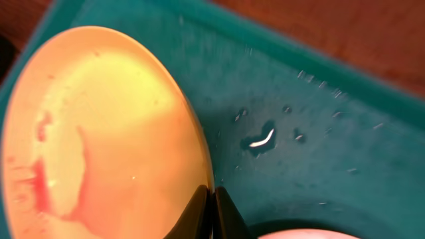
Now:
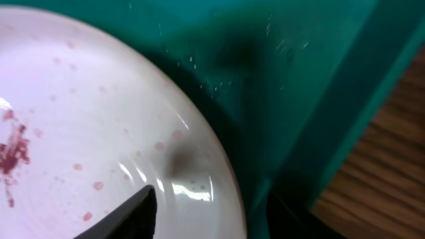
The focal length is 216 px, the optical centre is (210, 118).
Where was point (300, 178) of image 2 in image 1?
out of view
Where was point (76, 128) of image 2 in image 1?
out of view
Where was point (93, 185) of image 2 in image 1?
out of view
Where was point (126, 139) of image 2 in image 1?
out of view
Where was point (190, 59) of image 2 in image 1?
out of view
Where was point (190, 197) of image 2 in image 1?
out of view
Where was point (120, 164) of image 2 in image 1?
out of view
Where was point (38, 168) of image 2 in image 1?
out of view
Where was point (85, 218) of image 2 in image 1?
out of view
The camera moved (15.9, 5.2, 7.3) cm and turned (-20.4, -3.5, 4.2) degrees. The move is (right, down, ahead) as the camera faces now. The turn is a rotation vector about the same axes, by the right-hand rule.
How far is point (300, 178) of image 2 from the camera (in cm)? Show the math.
Same point in image 1: out of view, so can't triangulate
Estimated depth ≈ 9.8 cm
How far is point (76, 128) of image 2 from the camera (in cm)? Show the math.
Same point in image 1: out of view, so can't triangulate
Estimated depth ≈ 10.7 cm
